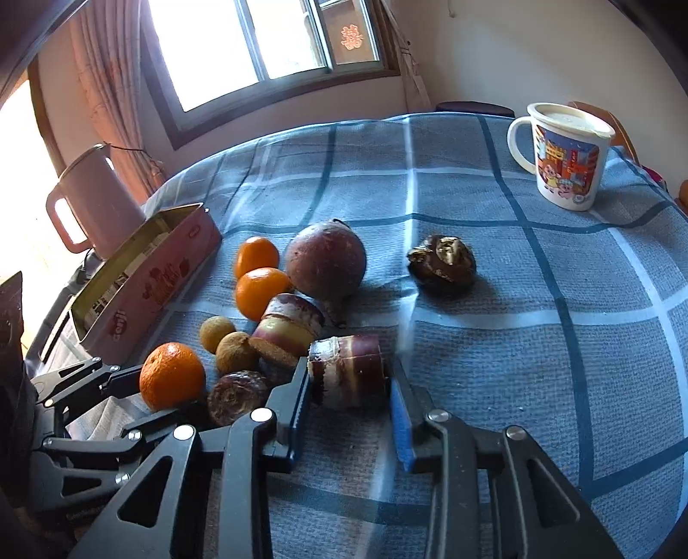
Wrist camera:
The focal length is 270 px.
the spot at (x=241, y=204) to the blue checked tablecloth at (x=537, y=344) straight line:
336 mm
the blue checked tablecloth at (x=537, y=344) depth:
118 mm
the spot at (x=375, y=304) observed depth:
161 mm
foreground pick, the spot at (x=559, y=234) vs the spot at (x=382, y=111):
the spot at (x=559, y=234)
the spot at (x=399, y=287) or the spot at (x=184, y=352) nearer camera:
the spot at (x=184, y=352)
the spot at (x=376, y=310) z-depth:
158 mm
